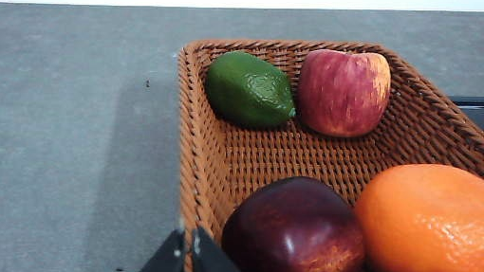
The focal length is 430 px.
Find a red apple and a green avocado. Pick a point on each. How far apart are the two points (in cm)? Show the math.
Red apple: pixel (344, 86), depth ≈ 32.4 cm
Green avocado: pixel (249, 93), depth ≈ 34.4 cm
Gap in the image plane ≈ 6.8 cm
Depth gap = 34.4 - 32.4 = 2.0 cm
Straight-line distance = √(gap in the image plane² + depth gap²) = √(6.8² + 2.0²) = 7.1 cm
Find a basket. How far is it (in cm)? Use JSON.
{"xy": [228, 161], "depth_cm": 33.1}
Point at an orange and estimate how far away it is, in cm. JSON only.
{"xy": [419, 211], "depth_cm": 20.9}
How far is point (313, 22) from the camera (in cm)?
66.2
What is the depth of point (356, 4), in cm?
71.4
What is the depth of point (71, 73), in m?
0.48
